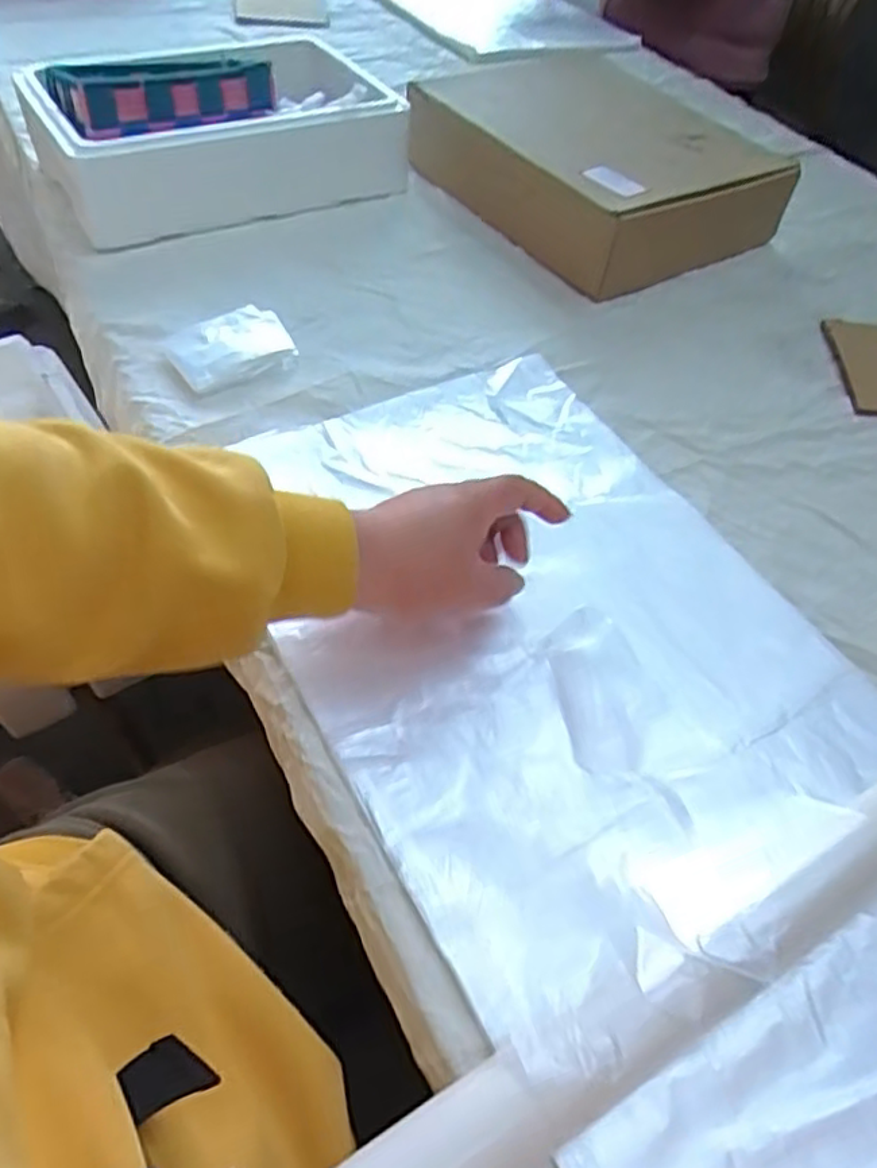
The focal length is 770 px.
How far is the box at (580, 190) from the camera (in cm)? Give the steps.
Endpoints: (416, 81), (736, 255)
Physical span ≈ 35.8 cm
Span in the image = √((736 − 416)² + (255 − 81)²) = 364 px
Depth = focal length × physical span / span in the image = 770 × 35.8 / 364 = 75.7 cm
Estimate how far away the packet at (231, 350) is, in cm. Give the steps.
Endpoints: (175, 371), (285, 327)
Physical span ≈ 9.4 cm
Span in the image = √((285 − 175)² + (371 − 327)²) = 118 px
Depth = focal length × physical span / span in the image = 770 × 9.4 / 118 = 61.3 cm
